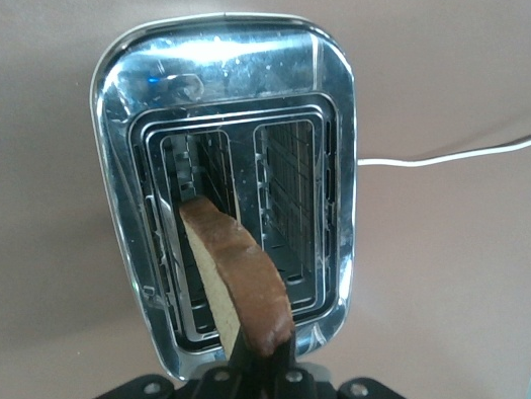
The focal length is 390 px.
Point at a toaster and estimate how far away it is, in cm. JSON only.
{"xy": [133, 92], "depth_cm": 19.6}
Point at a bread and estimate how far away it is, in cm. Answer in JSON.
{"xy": [241, 283], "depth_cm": 14.1}
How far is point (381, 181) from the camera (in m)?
0.501
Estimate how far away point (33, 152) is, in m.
0.352
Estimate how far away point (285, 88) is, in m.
0.220
